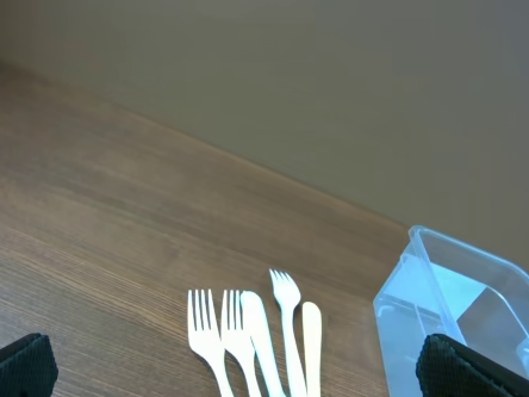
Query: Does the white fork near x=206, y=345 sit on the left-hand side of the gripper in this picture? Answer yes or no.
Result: Yes.
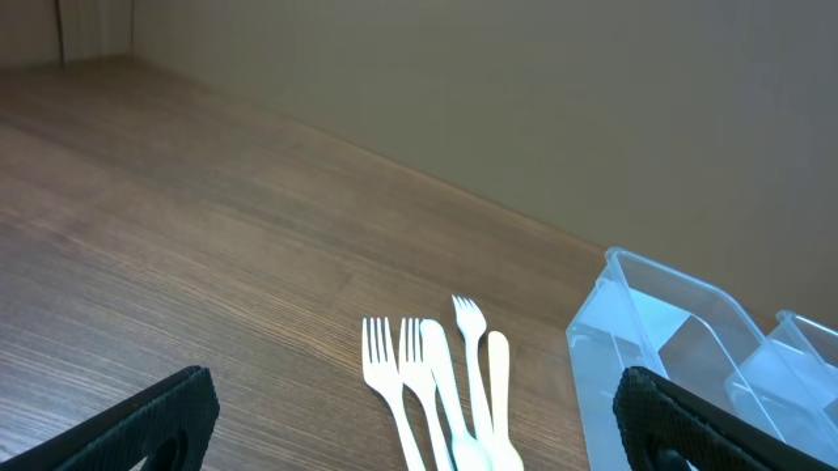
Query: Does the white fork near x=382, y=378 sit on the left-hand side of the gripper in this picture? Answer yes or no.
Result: Yes.
